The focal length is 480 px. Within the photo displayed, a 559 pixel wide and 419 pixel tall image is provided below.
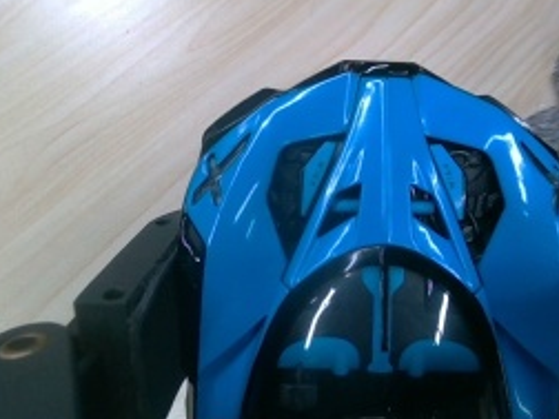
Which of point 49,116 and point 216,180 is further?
point 49,116

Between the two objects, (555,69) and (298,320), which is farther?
(555,69)

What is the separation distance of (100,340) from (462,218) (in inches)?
2.06

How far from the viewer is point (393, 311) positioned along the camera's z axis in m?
0.066

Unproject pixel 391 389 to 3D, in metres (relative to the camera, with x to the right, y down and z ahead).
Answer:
(0.016, 0.026, 0.067)

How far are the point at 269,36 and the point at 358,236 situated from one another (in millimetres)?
191

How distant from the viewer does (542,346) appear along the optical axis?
0.069 meters

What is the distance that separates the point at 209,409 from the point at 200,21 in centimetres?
20.9

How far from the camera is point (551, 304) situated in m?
0.068

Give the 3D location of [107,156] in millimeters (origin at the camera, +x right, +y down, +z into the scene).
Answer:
(-72, -23, 212)

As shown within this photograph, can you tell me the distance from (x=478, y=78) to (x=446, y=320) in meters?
0.187

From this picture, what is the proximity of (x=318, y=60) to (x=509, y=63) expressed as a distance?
3.65 inches

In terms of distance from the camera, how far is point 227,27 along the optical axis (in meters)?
0.238

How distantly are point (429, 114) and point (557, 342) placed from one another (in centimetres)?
3.9

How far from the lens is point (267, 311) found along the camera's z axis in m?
0.070

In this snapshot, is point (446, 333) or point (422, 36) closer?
point (446, 333)

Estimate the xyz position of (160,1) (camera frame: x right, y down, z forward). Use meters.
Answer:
(-0.059, -0.105, 0.247)

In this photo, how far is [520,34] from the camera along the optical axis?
23.0cm

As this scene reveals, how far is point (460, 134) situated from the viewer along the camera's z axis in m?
0.068

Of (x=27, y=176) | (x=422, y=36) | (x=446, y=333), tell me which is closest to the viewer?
(x=446, y=333)

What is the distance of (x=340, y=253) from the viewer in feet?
0.219

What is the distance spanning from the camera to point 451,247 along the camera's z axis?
66mm

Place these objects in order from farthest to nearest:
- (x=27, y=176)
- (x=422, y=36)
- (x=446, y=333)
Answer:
(x=422, y=36), (x=27, y=176), (x=446, y=333)
